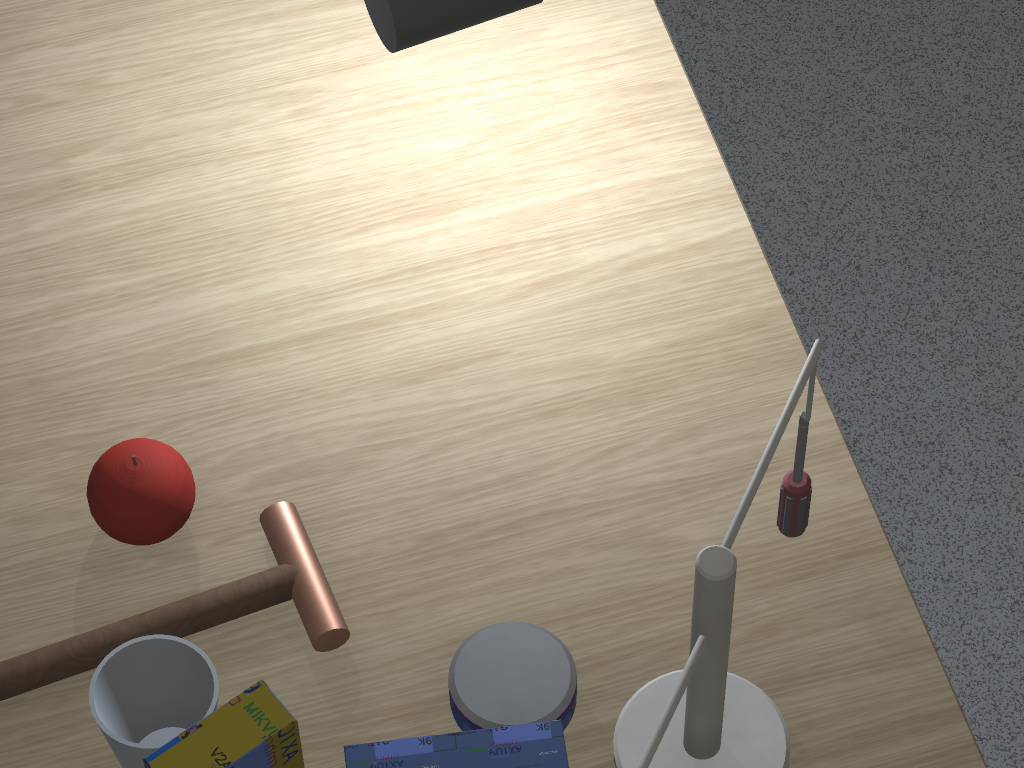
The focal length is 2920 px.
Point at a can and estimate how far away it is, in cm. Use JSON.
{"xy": [512, 678], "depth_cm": 192.6}
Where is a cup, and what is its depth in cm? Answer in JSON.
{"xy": [151, 694], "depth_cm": 191.5}
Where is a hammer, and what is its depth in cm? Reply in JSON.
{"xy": [202, 611], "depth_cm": 197.3}
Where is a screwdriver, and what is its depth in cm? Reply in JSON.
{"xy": [796, 490], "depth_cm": 194.0}
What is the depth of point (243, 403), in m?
2.100
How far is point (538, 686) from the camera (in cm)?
192.2
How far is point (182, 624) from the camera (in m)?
1.970
